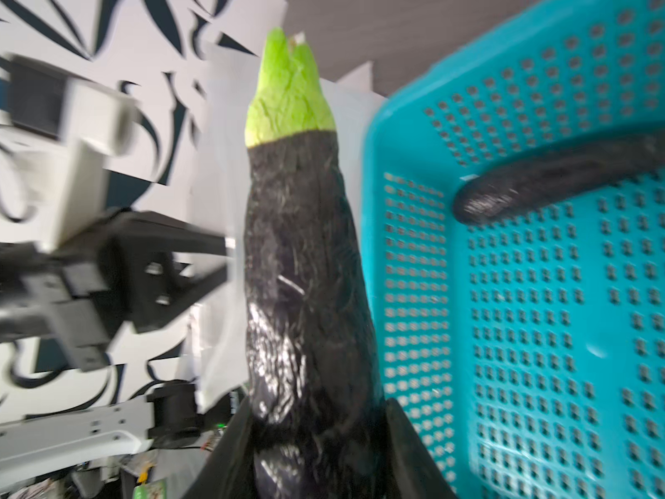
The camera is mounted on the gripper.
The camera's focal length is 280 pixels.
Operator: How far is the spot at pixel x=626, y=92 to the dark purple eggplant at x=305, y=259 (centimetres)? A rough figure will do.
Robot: 23 cm
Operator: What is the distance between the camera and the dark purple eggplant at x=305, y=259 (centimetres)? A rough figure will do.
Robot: 7 cm
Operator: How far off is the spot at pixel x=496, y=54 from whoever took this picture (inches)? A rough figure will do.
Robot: 7 in
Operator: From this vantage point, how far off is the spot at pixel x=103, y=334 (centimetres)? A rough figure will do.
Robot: 15 cm
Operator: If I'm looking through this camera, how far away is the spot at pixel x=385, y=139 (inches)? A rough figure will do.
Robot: 9 in
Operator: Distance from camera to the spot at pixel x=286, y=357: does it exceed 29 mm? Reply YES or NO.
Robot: YES
